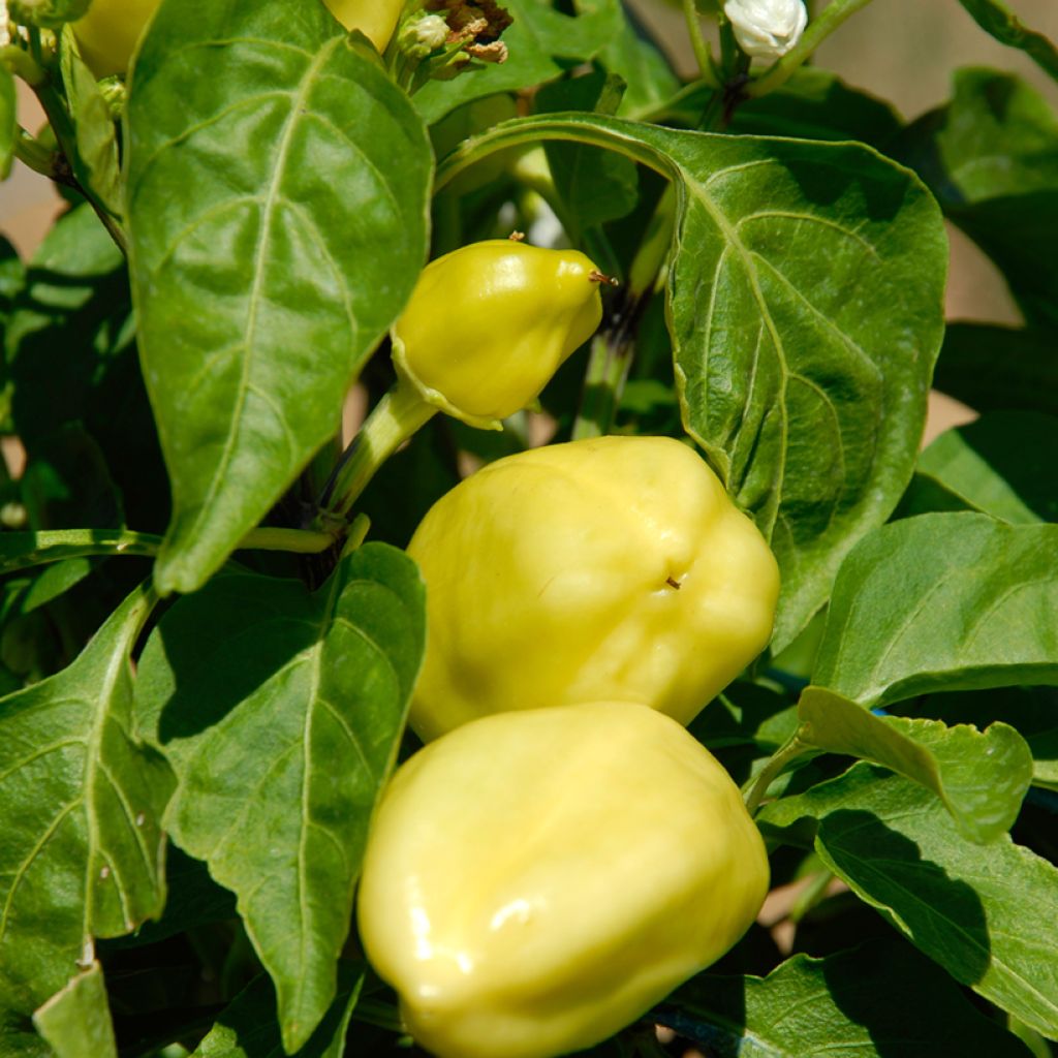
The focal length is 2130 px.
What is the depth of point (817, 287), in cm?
38.8
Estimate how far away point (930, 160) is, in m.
0.54
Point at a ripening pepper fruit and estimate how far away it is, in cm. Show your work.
Pixel: (588, 583)
Endpoints: (427, 612), (769, 552)
Size in the image = sqrt((769 - 427)^2 + (612 - 552)^2) = 347 px
Physical size ≈ 5.7 cm
Depth = focal length * physical size / size in the image = 2130 * 5.7 / 347 = 35.0 cm
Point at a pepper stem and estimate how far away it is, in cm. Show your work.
Pixel: (373, 445)
Endpoints: (321, 516), (416, 391)
Size in the image = sqrt((416 - 321)^2 + (516 - 391)^2) = 157 px
Physical size ≈ 2.8 cm
Depth = focal length * physical size / size in the image = 2130 * 2.8 / 157 = 38.0 cm
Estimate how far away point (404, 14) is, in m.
0.37
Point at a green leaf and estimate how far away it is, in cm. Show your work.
Pixel: (790, 327)
Endpoints: (722, 136), (863, 534)
Size in the image = sqrt((863 - 722)^2 + (534 - 136)^2) = 422 px
Physical size ≈ 7.7 cm
Depth = focal length * physical size / size in the image = 2130 * 7.7 / 422 = 38.9 cm
